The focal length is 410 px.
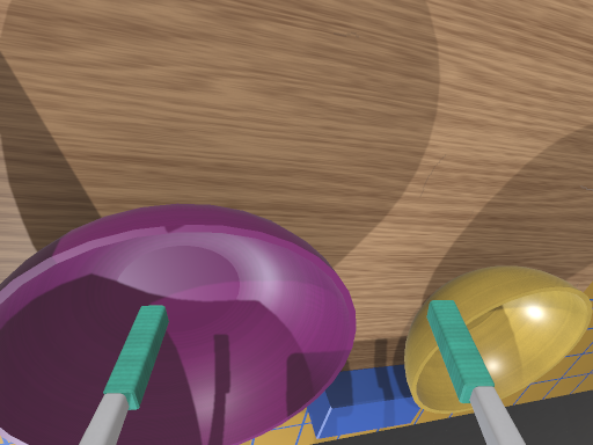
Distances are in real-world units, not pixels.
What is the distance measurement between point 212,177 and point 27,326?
9.9 centimetres

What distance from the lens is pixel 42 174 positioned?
161 mm

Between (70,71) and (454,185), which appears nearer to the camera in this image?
(70,71)

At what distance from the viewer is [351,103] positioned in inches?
7.00

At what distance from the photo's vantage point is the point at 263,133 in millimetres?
175

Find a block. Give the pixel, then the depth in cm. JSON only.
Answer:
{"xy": [364, 402], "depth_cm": 28.5}

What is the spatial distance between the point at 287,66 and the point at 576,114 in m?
0.158

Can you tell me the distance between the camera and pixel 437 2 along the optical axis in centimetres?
16.2

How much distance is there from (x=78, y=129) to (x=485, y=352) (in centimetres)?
29.7

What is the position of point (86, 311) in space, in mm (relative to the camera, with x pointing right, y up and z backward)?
(-101, -42, -199)

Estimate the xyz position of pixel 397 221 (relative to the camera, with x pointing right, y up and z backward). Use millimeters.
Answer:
(56, 0, -227)

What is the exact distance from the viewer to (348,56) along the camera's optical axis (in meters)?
0.165

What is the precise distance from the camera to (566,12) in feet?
0.587

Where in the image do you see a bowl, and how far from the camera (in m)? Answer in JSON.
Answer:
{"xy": [217, 342], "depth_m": 0.237}

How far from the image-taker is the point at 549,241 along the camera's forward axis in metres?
0.275

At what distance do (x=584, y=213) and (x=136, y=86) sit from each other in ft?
0.898

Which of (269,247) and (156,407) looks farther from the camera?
(156,407)

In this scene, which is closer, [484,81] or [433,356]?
[484,81]

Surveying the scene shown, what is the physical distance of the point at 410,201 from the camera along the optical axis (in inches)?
8.68
